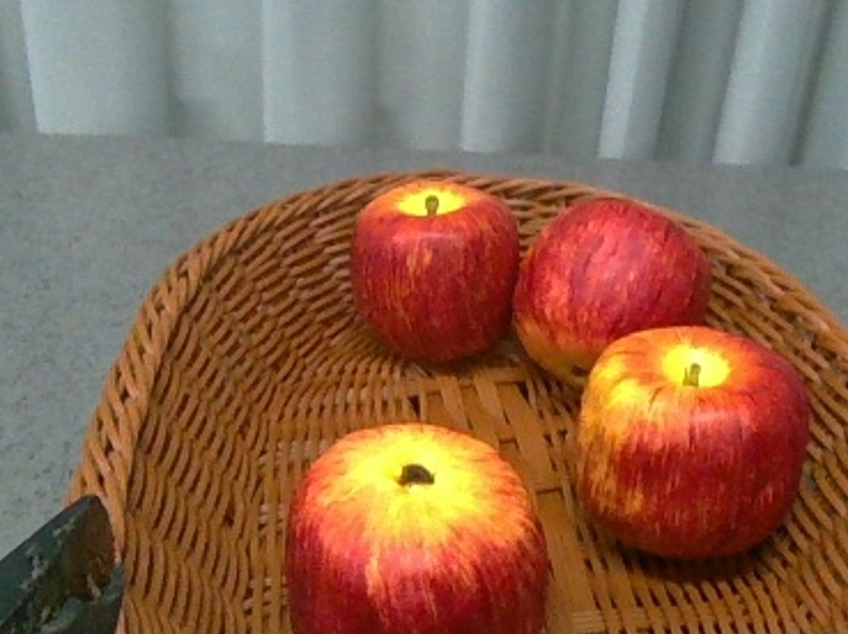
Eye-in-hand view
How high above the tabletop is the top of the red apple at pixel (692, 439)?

Its top is 0.079 m up.

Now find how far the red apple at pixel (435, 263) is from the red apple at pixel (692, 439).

Around 0.122 m.

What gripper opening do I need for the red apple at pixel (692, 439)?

It measures about 0.064 m.

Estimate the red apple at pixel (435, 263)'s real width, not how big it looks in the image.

About 0.063 m.

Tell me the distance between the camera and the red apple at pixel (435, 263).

Roughly 0.340 m from the viewpoint.

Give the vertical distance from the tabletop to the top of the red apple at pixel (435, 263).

Its top is 0.084 m up.

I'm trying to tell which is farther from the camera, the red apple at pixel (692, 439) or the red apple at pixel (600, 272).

The red apple at pixel (600, 272) is the more distant one.

